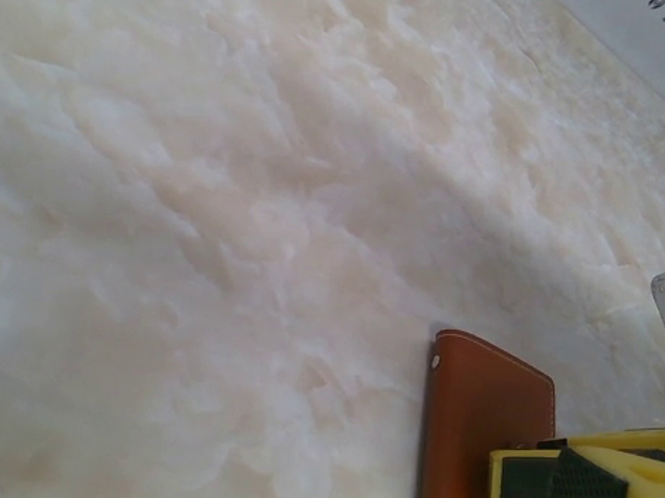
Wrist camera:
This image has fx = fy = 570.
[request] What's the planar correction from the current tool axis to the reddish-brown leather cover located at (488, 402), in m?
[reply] right by 0.101 m; down by 0.103 m
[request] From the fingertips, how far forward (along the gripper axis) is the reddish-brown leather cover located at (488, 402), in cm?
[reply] 14.1 cm
